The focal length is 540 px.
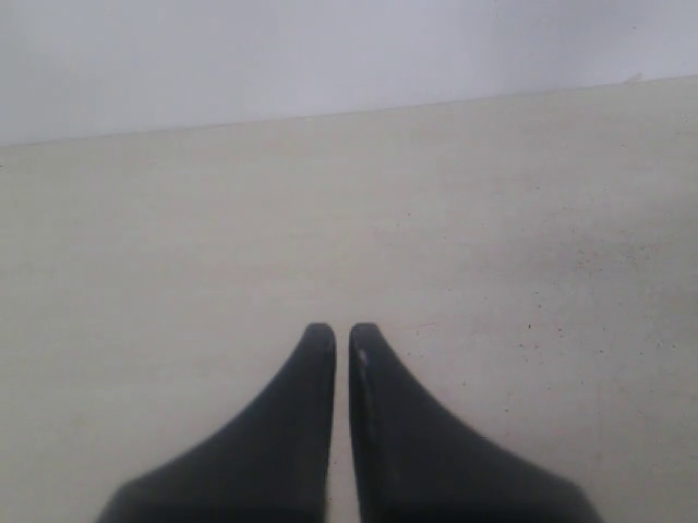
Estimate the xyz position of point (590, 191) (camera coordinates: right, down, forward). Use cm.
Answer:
(17.9, -3.4, 39.8)

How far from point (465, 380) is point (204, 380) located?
14.3 cm

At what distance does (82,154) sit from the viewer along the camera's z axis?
0.55 metres

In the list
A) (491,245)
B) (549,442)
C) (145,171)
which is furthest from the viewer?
(145,171)

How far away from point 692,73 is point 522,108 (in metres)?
0.16

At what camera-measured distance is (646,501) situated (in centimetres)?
22.4

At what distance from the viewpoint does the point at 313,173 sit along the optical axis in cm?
46.8

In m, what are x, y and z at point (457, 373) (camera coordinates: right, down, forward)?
(0.058, 0.072, 0.285)

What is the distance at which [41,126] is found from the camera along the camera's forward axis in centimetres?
55.3

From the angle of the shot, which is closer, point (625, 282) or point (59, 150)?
point (625, 282)

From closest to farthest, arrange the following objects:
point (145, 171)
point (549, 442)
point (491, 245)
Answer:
point (549, 442)
point (491, 245)
point (145, 171)

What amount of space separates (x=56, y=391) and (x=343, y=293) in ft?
0.57

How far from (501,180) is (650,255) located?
123 mm

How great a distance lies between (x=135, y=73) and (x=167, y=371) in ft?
1.06

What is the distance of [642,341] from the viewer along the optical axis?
0.949 feet

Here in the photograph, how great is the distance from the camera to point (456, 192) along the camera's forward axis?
0.42 meters

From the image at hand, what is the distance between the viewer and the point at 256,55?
50.0cm

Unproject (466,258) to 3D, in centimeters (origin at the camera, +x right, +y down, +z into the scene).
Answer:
(7.9, 1.4, 35.6)

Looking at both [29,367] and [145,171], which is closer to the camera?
[29,367]

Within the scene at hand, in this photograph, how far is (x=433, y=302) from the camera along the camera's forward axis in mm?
328

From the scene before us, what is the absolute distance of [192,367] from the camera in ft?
1.02

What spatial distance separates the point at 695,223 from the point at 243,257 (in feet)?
1.00
